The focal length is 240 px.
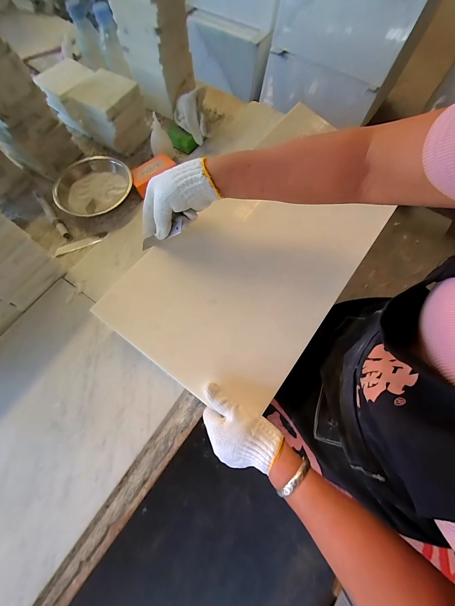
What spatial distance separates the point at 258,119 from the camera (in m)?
0.53

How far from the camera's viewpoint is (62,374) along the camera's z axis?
0.37 metres

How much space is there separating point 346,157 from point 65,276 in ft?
1.59

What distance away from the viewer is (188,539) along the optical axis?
1.05m

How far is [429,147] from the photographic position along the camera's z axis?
22.2cm

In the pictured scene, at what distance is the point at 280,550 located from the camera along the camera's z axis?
1.06m

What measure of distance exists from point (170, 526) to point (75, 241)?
1.28 metres

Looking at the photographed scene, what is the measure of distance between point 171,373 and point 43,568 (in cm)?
27.5

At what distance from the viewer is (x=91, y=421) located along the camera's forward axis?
35.2cm

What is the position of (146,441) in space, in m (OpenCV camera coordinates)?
(-0.117, 0.200, 0.344)

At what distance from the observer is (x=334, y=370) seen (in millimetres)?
454

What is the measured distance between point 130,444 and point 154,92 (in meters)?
0.72

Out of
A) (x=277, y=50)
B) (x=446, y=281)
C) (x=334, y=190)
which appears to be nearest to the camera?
(x=446, y=281)

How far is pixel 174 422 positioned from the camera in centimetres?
36.5

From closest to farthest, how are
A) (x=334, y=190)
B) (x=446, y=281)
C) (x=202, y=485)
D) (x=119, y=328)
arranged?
(x=446, y=281), (x=334, y=190), (x=119, y=328), (x=202, y=485)

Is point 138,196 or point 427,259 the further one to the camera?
point 427,259

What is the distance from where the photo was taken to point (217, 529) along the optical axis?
1.09m

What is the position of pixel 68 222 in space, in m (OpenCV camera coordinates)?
(-0.327, -0.167, 0.492)

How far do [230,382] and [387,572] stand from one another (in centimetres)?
24.0

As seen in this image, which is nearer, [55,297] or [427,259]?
[55,297]

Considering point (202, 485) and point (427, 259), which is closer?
point (202, 485)

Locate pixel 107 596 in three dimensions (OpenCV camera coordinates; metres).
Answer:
(-0.468, 1.141, 0.930)

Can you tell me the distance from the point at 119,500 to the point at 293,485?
0.24 meters
